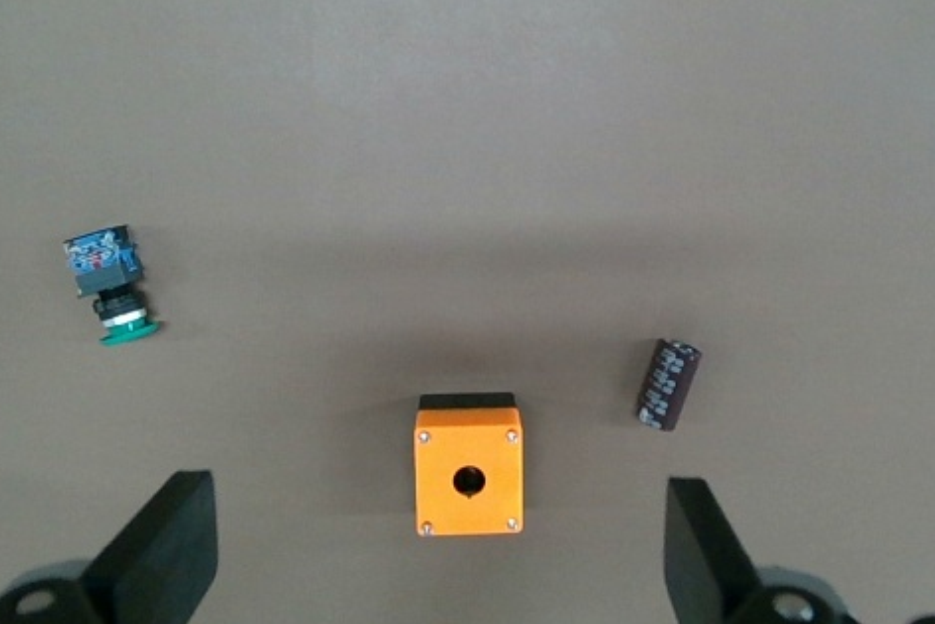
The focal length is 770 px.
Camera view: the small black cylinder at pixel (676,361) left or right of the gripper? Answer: right
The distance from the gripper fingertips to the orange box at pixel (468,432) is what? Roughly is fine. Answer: roughly 36 centimeters
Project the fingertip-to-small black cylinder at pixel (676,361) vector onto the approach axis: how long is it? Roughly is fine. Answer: roughly 38 centimeters
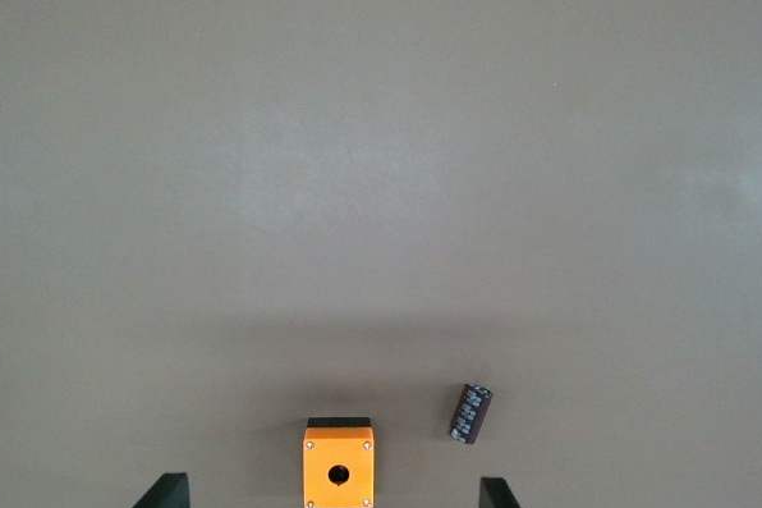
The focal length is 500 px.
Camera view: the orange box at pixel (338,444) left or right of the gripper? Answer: left
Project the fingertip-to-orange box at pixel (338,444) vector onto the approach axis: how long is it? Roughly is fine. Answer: roughly 33 centimeters
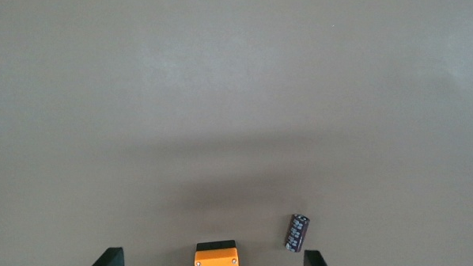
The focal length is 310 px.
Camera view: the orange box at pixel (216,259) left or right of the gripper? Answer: left
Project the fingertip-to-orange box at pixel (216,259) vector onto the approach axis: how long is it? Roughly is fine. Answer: roughly 32 centimeters
